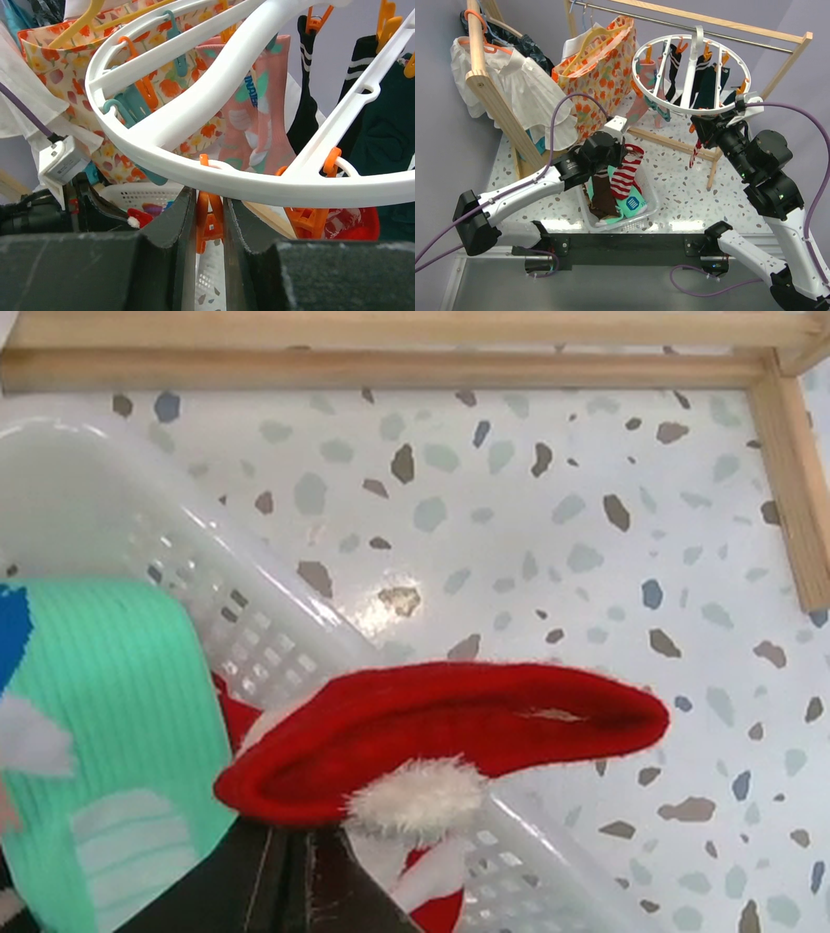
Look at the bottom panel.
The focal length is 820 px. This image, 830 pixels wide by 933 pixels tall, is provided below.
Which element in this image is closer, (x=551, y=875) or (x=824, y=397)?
(x=551, y=875)

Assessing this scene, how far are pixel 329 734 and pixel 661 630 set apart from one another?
0.330 meters

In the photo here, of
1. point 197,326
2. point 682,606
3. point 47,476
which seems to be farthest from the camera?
point 682,606

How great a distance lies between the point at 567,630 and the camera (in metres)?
0.405

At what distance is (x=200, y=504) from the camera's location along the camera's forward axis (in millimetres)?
256

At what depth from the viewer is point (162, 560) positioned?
0.889ft

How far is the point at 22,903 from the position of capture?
0.267 metres

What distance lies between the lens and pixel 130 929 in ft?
0.262

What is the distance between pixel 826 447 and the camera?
1.595 feet

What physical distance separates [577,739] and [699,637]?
12.60 inches

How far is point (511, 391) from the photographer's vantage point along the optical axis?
1.422 ft

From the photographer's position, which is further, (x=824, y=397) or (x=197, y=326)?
(x=824, y=397)

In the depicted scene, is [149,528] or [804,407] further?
[804,407]

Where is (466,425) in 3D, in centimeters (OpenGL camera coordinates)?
(2.5, 9.9, -41.9)

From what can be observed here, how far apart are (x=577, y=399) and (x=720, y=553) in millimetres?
110

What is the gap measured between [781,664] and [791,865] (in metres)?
0.102

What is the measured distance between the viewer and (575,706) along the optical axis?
0.125 meters

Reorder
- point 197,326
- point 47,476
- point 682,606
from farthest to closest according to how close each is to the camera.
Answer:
point 682,606 → point 197,326 → point 47,476

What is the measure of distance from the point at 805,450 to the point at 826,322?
2.44 inches

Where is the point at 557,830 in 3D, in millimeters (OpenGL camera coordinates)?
(46, -68, -266)

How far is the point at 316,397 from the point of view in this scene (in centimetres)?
39.8

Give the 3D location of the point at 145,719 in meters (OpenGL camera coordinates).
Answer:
(-0.092, -0.033, -0.270)

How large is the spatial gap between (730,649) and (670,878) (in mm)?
121
